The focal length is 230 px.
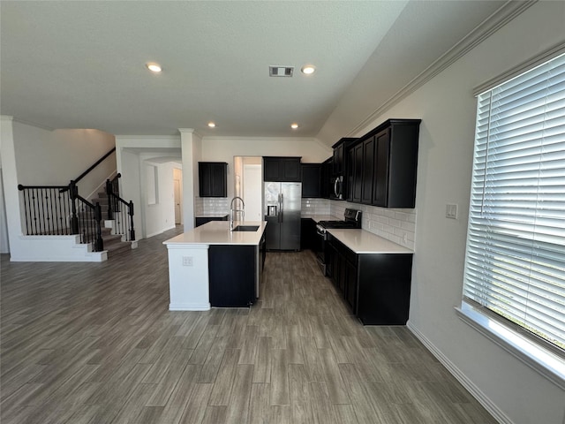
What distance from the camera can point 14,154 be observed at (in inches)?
188

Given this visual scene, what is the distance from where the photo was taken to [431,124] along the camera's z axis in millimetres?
2307

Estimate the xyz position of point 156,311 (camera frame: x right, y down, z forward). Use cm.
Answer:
(-163, 128, 300)

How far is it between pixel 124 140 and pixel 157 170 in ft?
6.51

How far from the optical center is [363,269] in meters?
2.60

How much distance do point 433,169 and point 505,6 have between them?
3.92 ft

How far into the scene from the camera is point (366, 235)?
3.52 meters

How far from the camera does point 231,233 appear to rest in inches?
138

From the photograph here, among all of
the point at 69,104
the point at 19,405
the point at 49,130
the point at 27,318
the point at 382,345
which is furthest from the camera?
the point at 49,130

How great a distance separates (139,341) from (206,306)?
81cm

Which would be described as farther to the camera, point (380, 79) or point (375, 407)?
point (380, 79)

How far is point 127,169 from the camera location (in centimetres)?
646

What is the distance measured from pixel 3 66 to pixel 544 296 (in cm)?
533

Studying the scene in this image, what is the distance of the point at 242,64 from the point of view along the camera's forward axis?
2.56 metres

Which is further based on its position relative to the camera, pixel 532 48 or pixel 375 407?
pixel 375 407

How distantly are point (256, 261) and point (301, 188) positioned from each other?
3.22 metres

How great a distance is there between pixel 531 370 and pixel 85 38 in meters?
4.25

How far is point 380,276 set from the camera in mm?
2619

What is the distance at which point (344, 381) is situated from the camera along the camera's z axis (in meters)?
1.90

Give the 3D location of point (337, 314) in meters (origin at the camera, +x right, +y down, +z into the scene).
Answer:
(0.70, 1.30, 2.95)

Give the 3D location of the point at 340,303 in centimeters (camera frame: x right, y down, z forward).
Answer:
(80, 127, 322)

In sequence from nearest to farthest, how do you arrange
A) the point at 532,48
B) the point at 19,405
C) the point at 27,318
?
the point at 532,48, the point at 19,405, the point at 27,318

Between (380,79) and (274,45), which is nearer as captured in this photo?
(274,45)
